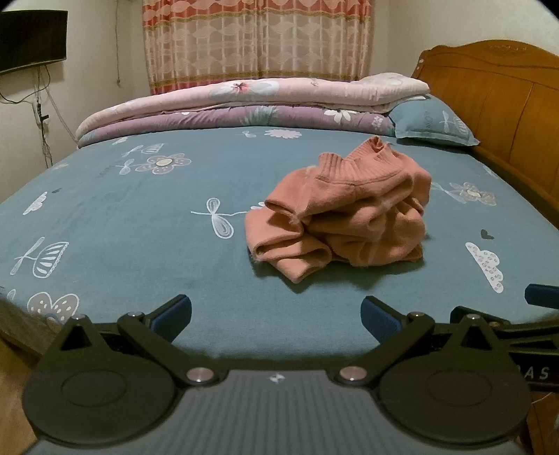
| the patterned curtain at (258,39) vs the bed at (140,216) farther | patterned curtain |
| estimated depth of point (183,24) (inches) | 68 |
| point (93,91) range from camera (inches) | 70 |
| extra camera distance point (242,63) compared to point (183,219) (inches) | 69 |
